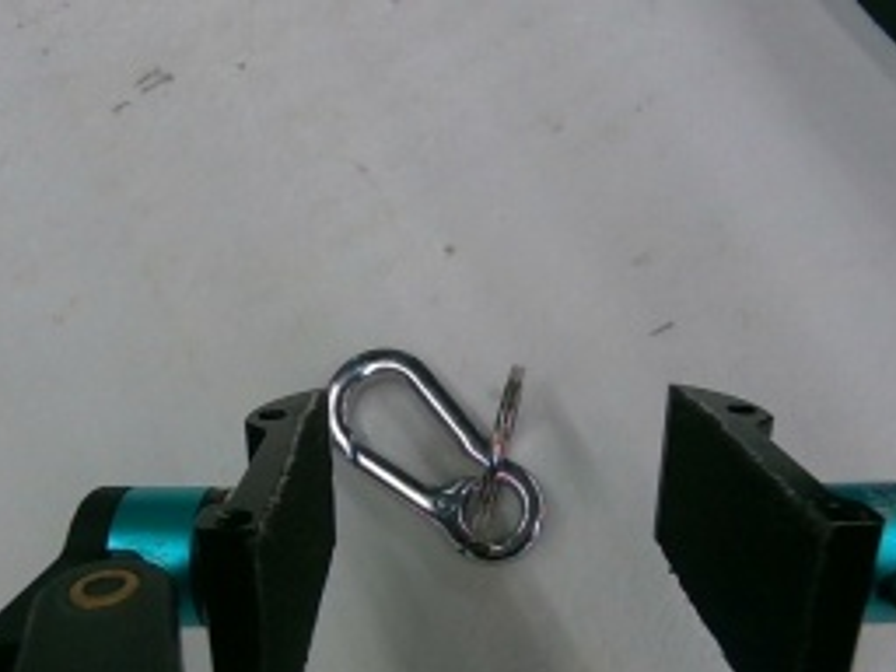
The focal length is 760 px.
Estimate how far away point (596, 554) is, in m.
0.133
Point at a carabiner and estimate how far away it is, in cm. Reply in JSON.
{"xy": [442, 502], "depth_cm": 13.3}
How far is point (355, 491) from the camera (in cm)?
14.2
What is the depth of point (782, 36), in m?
0.156
